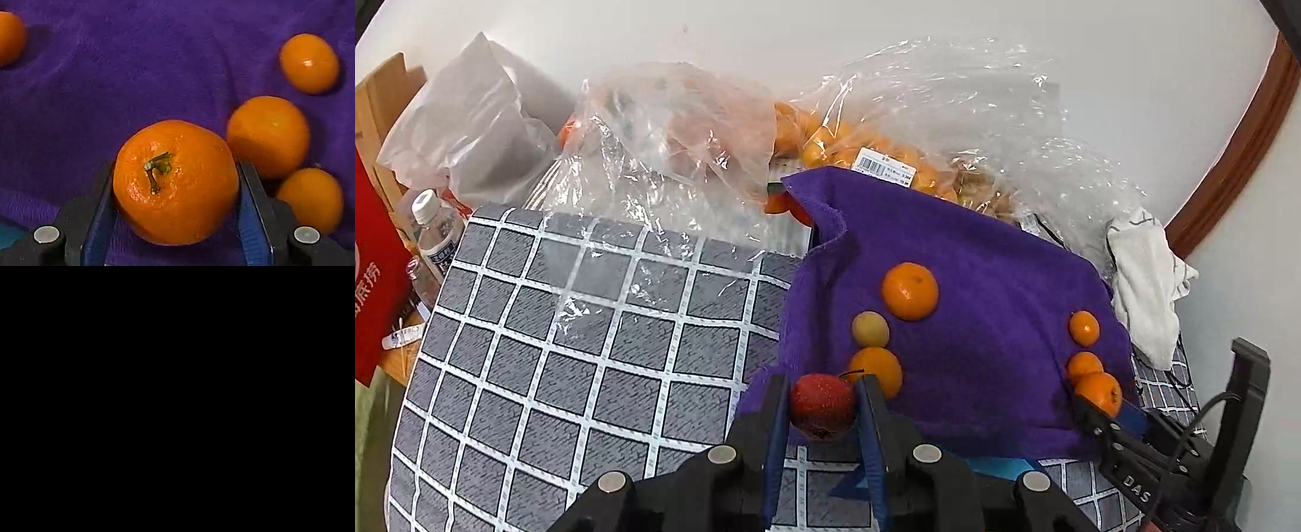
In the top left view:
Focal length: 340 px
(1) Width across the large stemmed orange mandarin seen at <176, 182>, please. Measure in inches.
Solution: About 1.6 in, judging by the image.
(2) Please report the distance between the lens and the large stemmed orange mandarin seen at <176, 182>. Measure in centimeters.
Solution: The depth is 9.6 cm.
